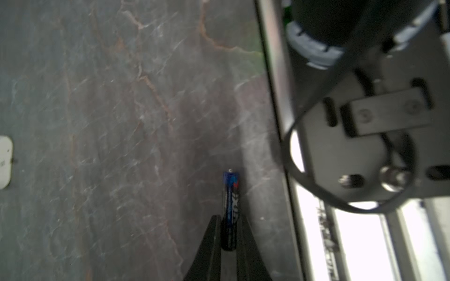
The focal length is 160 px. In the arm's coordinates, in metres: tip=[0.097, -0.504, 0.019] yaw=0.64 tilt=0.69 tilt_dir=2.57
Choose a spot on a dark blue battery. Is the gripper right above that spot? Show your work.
Dark blue battery: at (230, 192)
Where the gripper would land: (228, 224)
Offset right in the image ~ 0.001 m
Offset up in the image ~ 0.018 m
Image right, in the arm's axes = (cos(yaw), sin(yaw)) = (cos(0.64), sin(0.64)) = (0.802, 0.597)
Image up, in the arm's axes = (-sin(yaw), cos(yaw)) = (-0.597, 0.802)
Move = offset right * image right + offset up * image up = 0.001 * (0.802, 0.597) + 0.018 * (-0.597, 0.802) = (-0.010, 0.015) m
Goal = tip + move = (0.097, -0.504) + (-0.010, 0.015) = (0.087, -0.489) m
Length of the move = sqrt((-0.010)**2 + 0.015**2) = 0.018 m
Lined up (within 0.02 m)? 0.018 < 0.02, so yes
